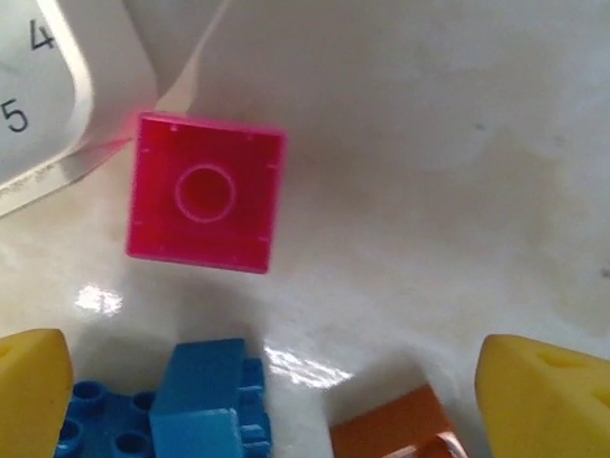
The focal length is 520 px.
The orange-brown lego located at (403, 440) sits 0.058 m from the gripper's fingertips.
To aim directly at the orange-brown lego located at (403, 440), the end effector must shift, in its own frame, down.
